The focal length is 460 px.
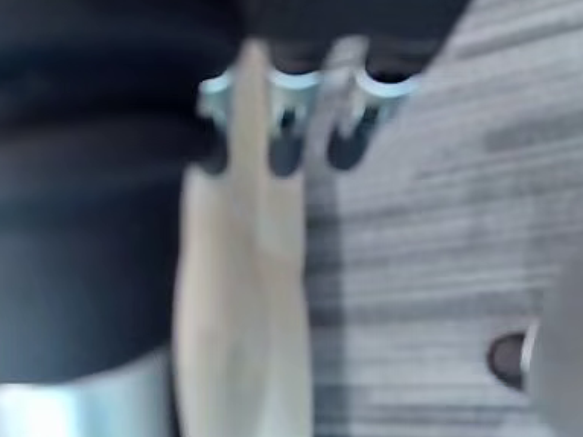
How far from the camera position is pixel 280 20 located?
8.3 centimetres

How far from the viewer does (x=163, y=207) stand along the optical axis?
0.209ft

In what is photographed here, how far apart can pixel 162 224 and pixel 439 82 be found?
62.2 cm

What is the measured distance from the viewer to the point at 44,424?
5.7 cm

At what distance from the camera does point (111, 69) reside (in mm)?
54

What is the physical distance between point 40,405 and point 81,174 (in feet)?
0.108

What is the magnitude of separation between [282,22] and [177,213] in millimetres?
40

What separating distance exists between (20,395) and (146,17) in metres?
0.052

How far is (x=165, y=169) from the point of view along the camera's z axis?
0.061 meters

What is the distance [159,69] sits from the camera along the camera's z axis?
5.9 cm

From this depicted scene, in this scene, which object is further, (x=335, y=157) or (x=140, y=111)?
(x=335, y=157)

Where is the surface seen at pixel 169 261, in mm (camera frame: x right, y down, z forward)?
(-18, 6, 67)

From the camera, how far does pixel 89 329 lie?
5.9 cm

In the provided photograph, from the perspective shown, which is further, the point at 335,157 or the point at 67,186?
the point at 335,157

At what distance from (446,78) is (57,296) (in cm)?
63.9

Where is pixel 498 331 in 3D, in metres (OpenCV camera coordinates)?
(0.222, 0.125, 0.533)

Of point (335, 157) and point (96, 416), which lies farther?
point (335, 157)

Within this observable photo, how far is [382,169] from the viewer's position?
62.3cm

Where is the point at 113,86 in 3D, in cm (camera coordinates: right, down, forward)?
(-2.2, -1.6, 5.5)

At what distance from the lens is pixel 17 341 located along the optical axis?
0.056m
